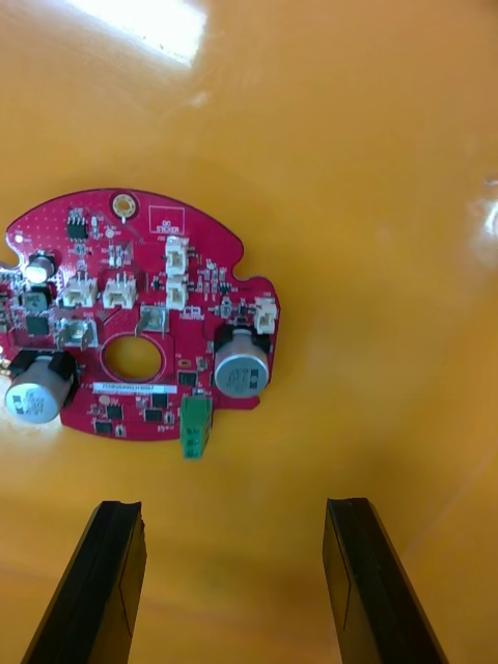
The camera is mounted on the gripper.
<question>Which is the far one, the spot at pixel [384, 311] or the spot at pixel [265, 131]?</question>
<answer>The spot at pixel [384, 311], it's more distant.</answer>
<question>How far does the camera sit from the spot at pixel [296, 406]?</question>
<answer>0.151 meters.</answer>
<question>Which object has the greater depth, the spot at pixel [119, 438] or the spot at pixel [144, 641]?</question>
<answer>Farther: the spot at pixel [144, 641]</answer>
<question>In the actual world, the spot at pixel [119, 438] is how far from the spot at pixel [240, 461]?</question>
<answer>That's roughly 0.047 meters.</answer>
